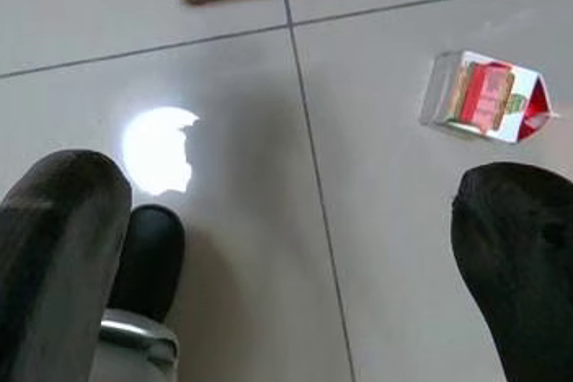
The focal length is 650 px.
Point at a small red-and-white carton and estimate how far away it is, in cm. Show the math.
Location: (484, 97)
Edges: (430, 83), (552, 113)
Size in the image = √((552 − 430)² + (113 − 83)²) = 126 px
Actual size ≈ 11.2 cm
Distance from the camera = focal length × actual size / size in the image = 650 × 11.2 / 126 = 57.8 cm
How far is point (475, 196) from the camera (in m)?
0.095
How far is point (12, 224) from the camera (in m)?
0.072
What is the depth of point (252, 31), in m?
0.641
